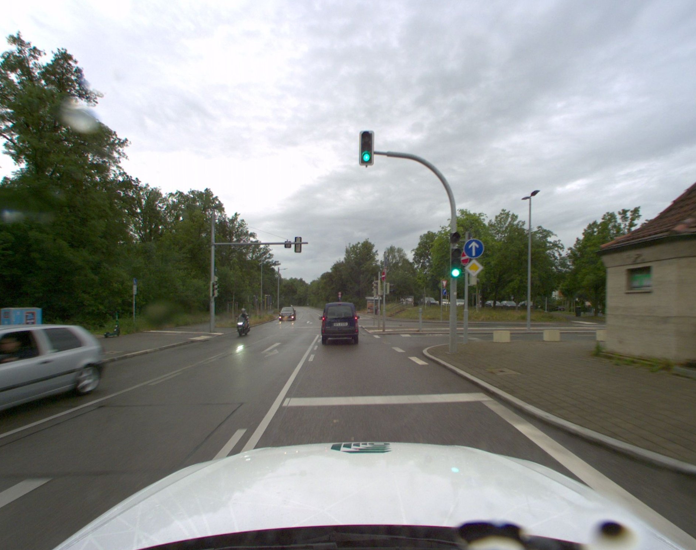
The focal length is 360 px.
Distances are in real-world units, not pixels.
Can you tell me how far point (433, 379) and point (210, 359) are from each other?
282 inches

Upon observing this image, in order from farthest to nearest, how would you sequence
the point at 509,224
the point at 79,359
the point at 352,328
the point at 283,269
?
1. the point at 283,269
2. the point at 509,224
3. the point at 352,328
4. the point at 79,359

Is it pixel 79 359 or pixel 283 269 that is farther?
pixel 283 269

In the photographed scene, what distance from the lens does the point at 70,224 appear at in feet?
76.3

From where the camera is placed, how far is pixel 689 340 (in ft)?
21.9

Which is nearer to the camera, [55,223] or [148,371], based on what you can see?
[148,371]

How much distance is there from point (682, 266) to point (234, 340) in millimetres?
16667

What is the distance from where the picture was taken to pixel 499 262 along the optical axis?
111 feet

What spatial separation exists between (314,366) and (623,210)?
1281 inches

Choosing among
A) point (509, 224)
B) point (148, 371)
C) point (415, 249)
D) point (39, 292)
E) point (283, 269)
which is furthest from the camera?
point (283, 269)

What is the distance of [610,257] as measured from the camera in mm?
8679

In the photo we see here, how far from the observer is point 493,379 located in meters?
6.56

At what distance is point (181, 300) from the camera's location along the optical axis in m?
35.6

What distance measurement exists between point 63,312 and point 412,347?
73.5 ft

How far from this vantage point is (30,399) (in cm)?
573

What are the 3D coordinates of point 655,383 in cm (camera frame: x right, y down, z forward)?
(508, 177, 570)

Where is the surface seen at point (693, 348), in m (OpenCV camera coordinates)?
(6.60, 1.39, 6.62)

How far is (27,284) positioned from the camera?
2148 cm

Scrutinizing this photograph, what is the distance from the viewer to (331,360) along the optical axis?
34.2ft

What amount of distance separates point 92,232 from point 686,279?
29.3 meters

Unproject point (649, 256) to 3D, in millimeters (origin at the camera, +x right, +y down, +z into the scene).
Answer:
(6428, -367, 7588)

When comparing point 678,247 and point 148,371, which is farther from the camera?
point 148,371

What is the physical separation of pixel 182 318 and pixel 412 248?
31.0 meters
